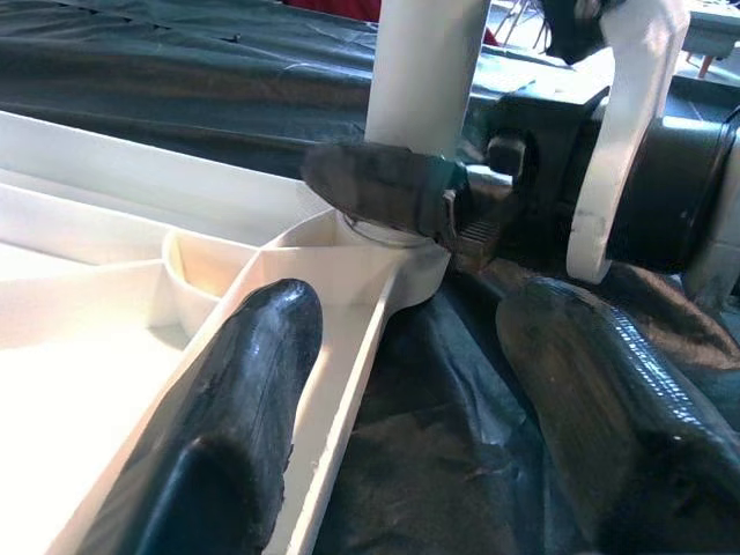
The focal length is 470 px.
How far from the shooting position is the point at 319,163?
0.172m

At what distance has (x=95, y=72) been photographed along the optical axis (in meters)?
0.323

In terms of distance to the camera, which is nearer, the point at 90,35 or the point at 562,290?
the point at 562,290

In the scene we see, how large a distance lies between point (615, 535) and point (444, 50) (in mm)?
144

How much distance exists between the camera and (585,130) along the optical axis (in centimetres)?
11.8

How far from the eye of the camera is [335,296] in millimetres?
181

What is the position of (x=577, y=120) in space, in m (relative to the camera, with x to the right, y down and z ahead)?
(0.050, -0.039, 0.118)

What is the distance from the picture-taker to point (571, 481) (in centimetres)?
7.1

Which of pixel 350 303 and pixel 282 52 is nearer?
pixel 350 303

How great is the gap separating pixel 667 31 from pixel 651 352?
8.4 cm

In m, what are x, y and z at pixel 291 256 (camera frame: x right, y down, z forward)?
(-0.030, -0.007, 0.165)

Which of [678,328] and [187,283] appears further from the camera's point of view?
[678,328]

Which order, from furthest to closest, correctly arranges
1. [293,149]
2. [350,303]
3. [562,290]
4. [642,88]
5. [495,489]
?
[293,149] → [350,303] → [495,489] → [642,88] → [562,290]

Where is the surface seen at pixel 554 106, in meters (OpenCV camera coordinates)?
(0.045, -0.043, 0.119)

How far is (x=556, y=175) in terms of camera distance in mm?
131

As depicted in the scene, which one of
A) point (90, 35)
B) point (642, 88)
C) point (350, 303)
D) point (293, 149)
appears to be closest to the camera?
point (642, 88)

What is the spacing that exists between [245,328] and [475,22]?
13.3 cm

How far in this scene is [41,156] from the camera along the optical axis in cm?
22.6

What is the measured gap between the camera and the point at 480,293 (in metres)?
0.209

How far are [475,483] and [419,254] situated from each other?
0.268 feet

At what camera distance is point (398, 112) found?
168mm

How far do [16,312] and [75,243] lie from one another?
0.042 meters

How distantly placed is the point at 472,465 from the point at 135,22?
490 millimetres
